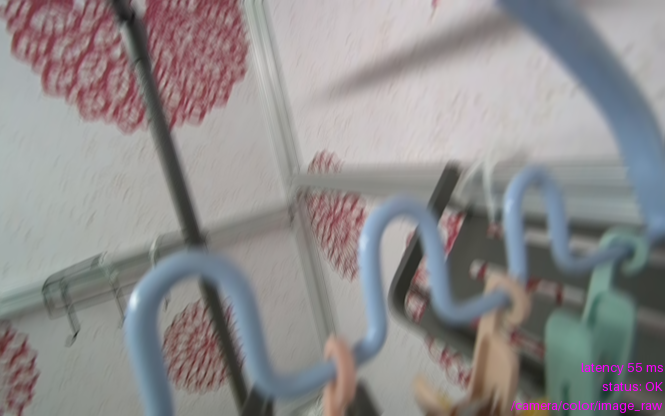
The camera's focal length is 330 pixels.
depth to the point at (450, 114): 31 cm
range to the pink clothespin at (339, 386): 8 cm
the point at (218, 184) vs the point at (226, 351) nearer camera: the point at (226, 351)
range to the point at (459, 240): 27 cm
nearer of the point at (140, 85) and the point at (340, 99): the point at (140, 85)
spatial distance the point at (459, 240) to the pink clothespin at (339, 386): 21 cm
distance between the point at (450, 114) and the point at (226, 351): 32 cm
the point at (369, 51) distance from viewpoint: 38 cm
